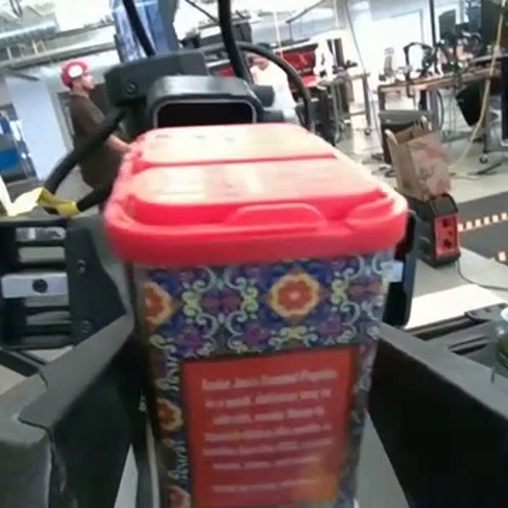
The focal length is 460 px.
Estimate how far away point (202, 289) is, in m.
0.070
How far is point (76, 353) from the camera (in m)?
0.083
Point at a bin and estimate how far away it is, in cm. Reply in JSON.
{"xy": [253, 240], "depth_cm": 6.6}
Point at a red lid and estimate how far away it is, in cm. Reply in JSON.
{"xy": [237, 212], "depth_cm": 6.8}
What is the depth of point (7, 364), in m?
0.524
